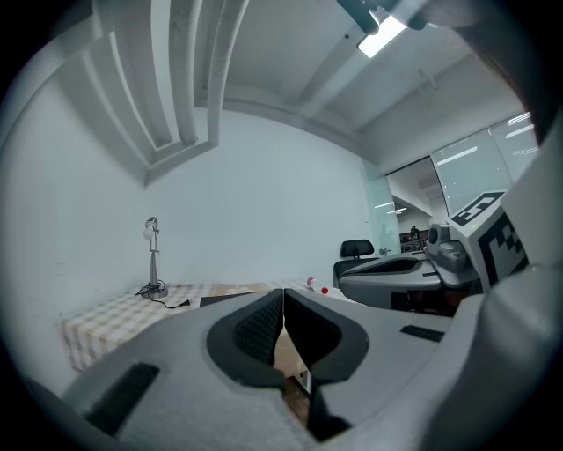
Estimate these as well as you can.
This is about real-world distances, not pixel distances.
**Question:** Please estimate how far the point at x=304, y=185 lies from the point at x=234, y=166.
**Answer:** 0.68 metres.

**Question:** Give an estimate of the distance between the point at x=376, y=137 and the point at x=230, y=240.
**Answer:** 3.36 metres.

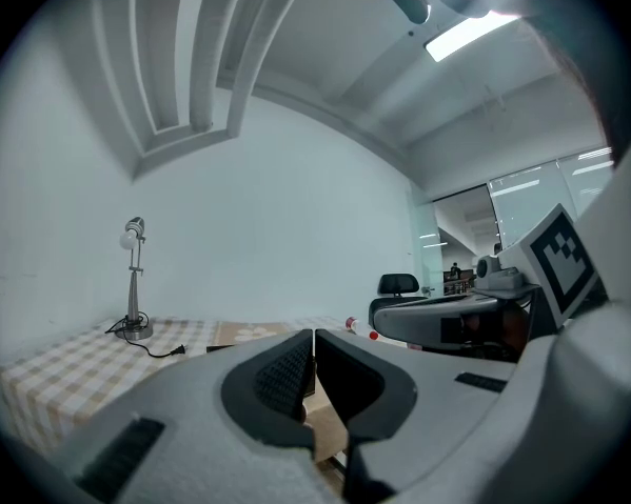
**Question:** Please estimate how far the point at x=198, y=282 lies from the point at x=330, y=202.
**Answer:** 0.98 metres.

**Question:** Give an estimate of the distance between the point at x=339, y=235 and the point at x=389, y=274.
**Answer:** 0.62 metres.

